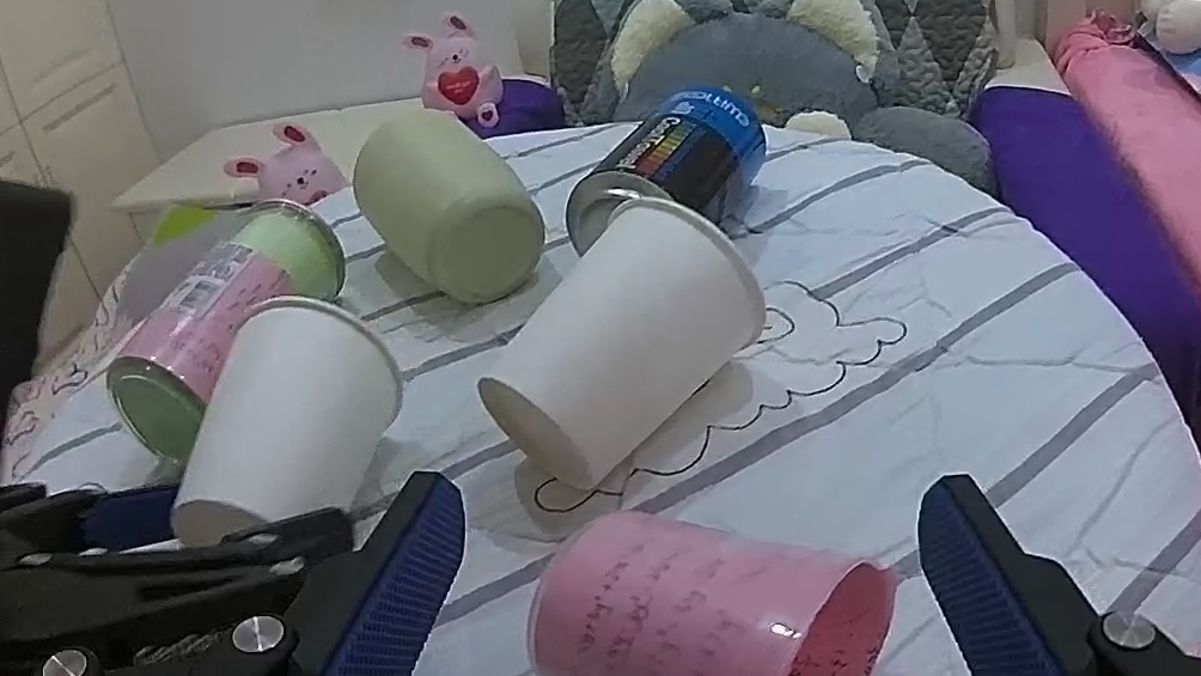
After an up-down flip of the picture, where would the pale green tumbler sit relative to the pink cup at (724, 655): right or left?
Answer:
left
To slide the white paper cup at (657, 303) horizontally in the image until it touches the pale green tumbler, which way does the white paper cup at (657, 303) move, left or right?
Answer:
left
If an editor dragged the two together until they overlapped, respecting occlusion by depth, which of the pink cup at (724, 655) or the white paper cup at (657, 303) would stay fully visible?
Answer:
the pink cup
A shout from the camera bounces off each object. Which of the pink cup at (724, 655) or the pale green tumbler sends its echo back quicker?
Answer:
the pink cup
